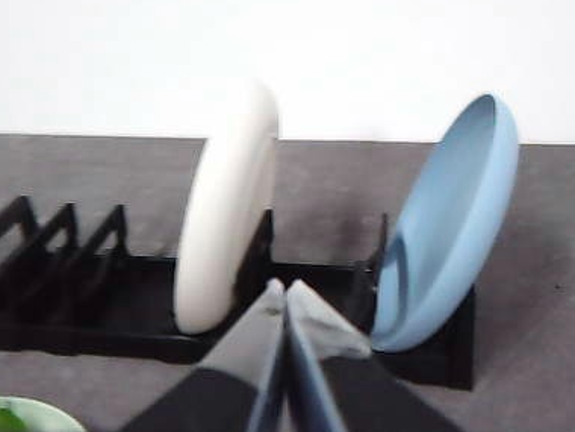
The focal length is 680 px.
Quick one: depth of the rack near (65, 294) (mm)? 521 mm
Quick one: depth of the spot at pixel (195, 140) (mm)? 859 mm
Quick one: depth of the spot at pixel (188, 76) (mm)? 829 mm
Quick one: depth of the spot at pixel (37, 38) (mm)? 838 mm
